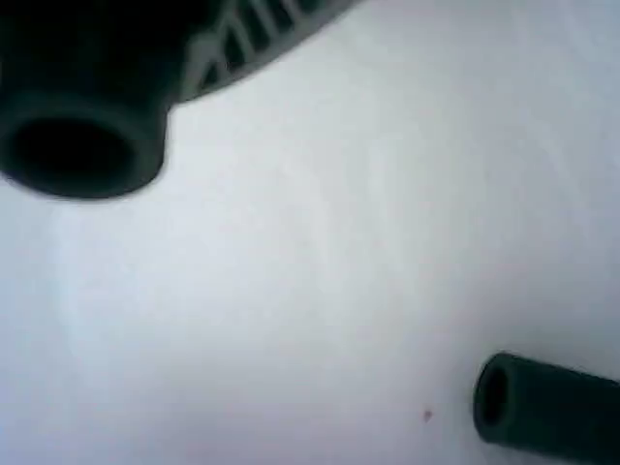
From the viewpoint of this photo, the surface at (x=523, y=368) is 0.22 metres away.
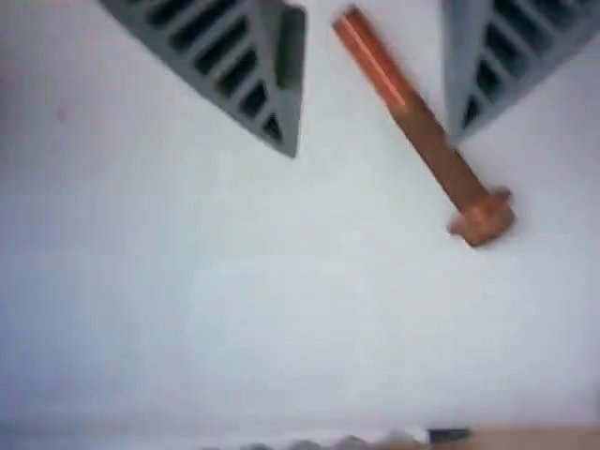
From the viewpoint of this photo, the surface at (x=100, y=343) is 0.23 metres away.
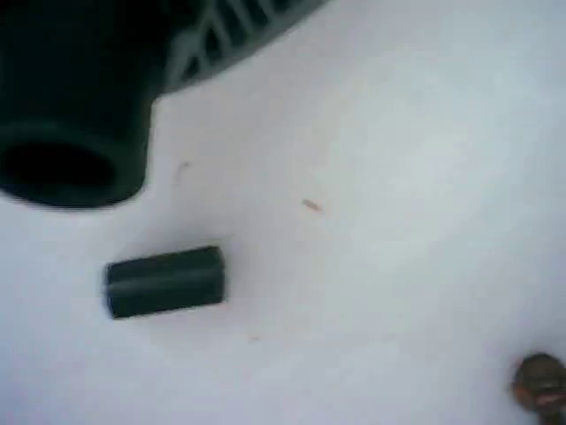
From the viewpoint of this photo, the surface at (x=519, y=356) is 0.24 metres away.
